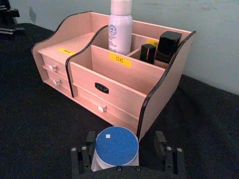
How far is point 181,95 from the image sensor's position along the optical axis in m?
0.336

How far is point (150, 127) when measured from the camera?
0.271 metres

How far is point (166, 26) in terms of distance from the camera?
38.4 cm

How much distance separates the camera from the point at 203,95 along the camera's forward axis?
0.339 metres

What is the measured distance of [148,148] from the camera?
23.9cm

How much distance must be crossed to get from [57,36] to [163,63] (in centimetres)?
25.7

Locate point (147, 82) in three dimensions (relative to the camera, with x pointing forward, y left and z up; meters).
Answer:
(0.255, -0.050, 0.013)

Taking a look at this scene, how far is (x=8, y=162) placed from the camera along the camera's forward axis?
0.214 metres

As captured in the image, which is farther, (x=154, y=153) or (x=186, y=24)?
(x=186, y=24)

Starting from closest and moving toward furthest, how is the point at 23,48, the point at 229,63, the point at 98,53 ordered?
the point at 98,53
the point at 229,63
the point at 23,48

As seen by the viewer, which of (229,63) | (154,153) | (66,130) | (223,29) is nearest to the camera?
(154,153)

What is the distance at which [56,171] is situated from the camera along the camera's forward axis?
8.07 inches

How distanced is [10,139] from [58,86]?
142mm

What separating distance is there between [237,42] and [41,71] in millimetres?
445

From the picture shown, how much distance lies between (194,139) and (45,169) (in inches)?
9.43

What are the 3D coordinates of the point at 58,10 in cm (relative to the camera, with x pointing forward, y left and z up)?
(60.9, 25.1, 32.9)

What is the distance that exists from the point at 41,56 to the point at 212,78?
0.426 meters

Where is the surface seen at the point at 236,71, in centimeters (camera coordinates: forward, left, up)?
(34.0, -27.6, 4.2)

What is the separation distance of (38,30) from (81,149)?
0.745m

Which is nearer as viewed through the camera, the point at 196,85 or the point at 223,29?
the point at 223,29

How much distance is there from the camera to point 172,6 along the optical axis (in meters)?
0.352

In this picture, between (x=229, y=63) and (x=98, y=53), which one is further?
(x=229, y=63)

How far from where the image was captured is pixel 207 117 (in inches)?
11.28
